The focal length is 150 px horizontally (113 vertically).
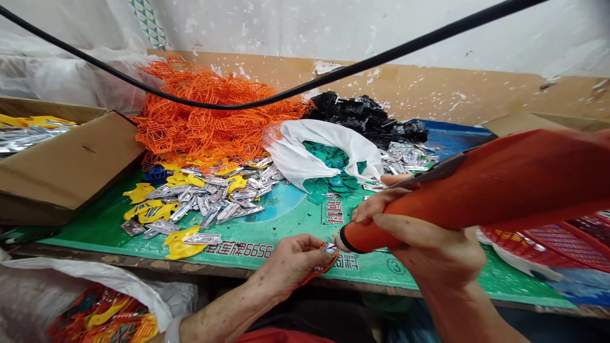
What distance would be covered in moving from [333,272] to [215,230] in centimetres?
24.9

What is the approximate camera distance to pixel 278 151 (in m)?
0.452

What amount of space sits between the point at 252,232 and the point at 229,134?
0.381 meters

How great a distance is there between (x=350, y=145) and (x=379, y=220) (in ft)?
1.203

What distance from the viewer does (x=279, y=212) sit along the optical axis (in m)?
0.357

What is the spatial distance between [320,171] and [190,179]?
32.9 centimetres

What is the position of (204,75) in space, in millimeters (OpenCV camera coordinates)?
(-264, -370, 426)

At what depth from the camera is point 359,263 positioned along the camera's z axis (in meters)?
0.277

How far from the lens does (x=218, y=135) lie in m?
0.472

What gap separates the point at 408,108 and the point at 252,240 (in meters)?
1.001

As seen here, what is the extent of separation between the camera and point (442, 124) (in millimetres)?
827

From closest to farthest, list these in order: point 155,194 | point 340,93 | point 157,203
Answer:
point 157,203 < point 155,194 < point 340,93

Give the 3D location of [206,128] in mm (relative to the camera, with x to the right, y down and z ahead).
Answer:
(-264, -171, 434)

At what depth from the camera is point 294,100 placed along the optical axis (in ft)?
2.096

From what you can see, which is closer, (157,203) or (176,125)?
(157,203)

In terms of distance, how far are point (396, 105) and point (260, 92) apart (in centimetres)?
66.7

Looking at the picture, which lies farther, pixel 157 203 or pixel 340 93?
pixel 340 93

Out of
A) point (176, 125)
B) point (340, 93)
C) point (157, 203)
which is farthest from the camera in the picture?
point (340, 93)

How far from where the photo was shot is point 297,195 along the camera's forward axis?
40.3 cm

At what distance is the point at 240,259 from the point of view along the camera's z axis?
0.270 m

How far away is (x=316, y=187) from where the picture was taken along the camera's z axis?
0.419 m

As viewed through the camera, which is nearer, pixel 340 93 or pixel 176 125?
pixel 176 125

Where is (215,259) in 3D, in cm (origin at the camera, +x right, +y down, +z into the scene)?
(-14.8, 20.4, 27.0)
